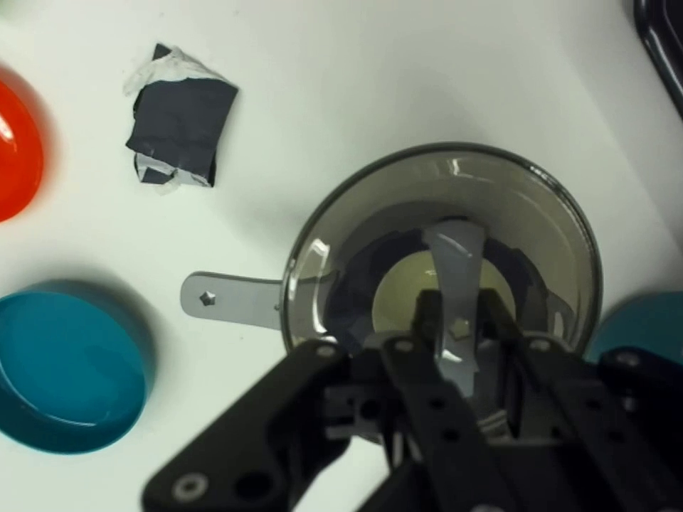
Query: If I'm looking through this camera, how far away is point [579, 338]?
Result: Somewhere near 19.4 cm.
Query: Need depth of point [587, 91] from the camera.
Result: Around 30.1 cm.
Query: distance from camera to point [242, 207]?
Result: Looks like 32.4 cm.
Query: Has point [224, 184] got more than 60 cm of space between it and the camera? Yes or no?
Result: No
